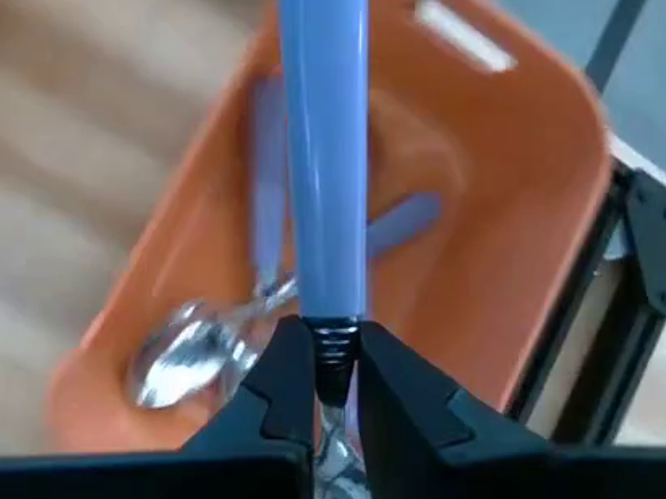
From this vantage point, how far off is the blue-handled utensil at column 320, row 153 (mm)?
It's about 86mm away.

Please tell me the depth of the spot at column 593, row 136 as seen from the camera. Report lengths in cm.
Estimated at 21.1cm.

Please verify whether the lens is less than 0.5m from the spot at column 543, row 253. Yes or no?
yes

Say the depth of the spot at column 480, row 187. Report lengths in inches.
I'd estimate 10.5in.

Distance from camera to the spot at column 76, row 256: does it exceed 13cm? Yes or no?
yes

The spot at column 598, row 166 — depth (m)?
About 0.212m.

